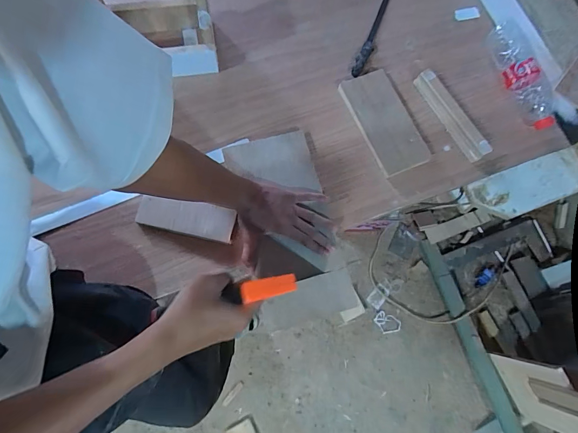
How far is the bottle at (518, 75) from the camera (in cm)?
69.3
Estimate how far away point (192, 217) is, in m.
0.588
